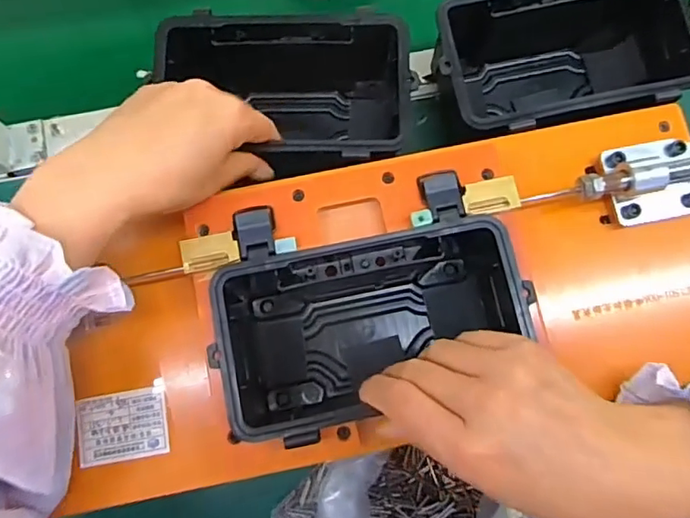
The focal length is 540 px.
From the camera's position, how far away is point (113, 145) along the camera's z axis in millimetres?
283

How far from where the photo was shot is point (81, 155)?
0.279m

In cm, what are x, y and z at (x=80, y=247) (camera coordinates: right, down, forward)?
(-12.5, -0.6, 25.5)

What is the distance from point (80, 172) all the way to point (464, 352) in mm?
216

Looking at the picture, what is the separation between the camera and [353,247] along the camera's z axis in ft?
1.058

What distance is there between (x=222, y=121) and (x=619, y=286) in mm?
265

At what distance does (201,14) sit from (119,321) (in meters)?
0.218

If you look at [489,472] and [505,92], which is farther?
[505,92]

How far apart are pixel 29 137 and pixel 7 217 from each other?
0.748 ft

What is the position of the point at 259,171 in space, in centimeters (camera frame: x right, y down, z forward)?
(-6.0, -6.1, 37.4)

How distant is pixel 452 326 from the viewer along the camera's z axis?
371 mm

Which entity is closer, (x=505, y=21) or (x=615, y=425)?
(x=615, y=425)

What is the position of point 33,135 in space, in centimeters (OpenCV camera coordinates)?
(-25.7, -10.2, 44.4)

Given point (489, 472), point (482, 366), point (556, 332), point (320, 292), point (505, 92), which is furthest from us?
point (505, 92)

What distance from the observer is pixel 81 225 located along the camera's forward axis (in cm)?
25.8

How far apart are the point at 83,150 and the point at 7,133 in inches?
8.34

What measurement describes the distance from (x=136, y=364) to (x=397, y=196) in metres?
0.208

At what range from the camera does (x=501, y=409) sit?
0.803 ft

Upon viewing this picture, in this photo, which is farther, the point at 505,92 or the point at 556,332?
the point at 505,92

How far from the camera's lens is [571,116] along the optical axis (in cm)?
36.1

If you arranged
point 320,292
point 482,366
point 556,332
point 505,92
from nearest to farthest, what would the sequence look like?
point 482,366 < point 556,332 < point 320,292 < point 505,92

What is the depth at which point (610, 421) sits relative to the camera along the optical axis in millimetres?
255

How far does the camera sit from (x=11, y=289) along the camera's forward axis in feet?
0.825
